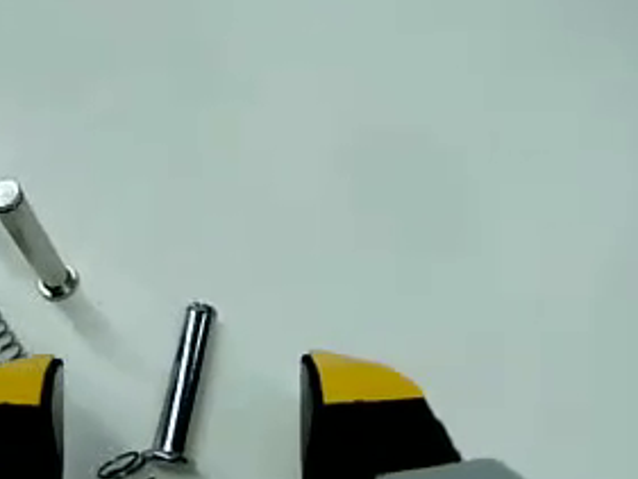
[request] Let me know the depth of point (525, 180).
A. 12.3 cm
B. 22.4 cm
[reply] B.
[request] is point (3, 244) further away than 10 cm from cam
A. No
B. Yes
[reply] B.
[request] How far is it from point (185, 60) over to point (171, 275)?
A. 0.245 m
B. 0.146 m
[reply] B.
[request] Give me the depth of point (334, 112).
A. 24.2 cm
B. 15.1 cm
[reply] A.
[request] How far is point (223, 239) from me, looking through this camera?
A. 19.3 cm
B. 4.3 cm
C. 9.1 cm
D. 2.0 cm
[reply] A.
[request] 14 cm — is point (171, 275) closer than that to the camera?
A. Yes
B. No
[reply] B.
